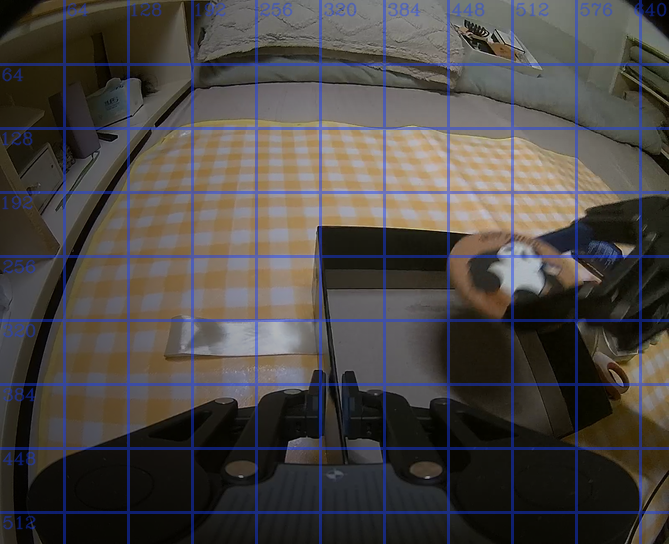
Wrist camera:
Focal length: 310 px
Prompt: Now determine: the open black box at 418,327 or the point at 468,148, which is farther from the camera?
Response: the point at 468,148

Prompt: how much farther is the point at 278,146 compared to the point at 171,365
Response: 0.222 m

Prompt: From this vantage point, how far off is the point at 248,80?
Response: 0.643 m

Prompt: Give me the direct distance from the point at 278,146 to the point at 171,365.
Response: 0.371 m

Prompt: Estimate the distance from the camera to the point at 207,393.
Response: 0.206 m

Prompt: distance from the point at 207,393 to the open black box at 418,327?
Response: 0.180 m

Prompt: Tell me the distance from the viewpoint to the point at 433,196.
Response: 0.403 m

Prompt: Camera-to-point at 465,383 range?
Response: 0.231 m

